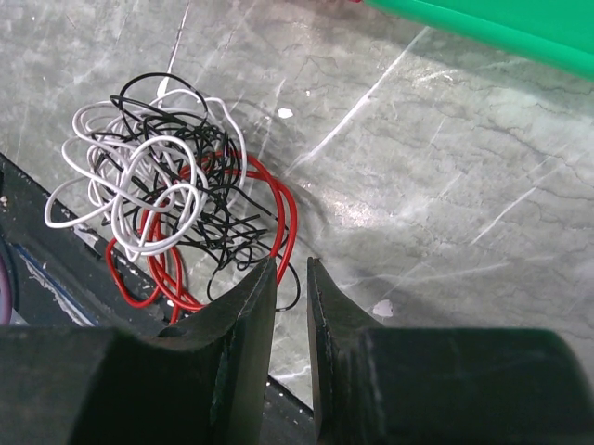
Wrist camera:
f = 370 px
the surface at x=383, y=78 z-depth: 16 cm.
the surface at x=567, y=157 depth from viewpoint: 13 cm.
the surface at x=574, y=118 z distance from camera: 13 cm.
